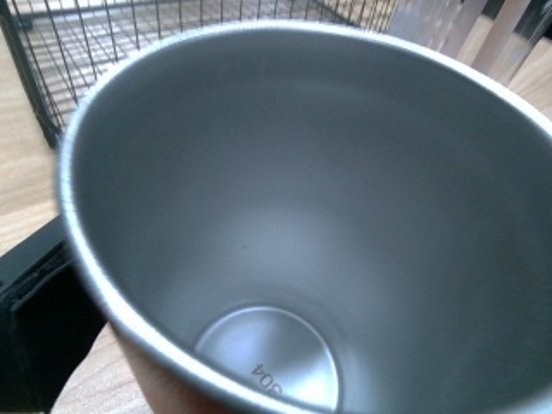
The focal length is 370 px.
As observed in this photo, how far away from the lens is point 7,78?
0.938ft

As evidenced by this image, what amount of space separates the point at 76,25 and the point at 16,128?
0.495 ft

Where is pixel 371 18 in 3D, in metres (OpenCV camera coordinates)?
(0.118, -0.232, 0.459)

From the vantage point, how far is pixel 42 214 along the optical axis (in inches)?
8.25

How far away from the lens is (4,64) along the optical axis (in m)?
0.298

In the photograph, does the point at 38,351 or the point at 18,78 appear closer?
the point at 38,351

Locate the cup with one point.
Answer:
[335,214]

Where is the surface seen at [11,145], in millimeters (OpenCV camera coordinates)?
(-175, -40, 240)

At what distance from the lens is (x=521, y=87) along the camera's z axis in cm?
39.5

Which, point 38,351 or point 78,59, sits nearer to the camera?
point 38,351

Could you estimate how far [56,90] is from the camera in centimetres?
27.6

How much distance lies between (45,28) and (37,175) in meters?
0.186

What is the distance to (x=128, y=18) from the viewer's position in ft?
1.210

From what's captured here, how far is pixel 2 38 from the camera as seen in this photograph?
32.2cm

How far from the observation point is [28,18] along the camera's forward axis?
0.328 m

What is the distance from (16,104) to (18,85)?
1.01 inches
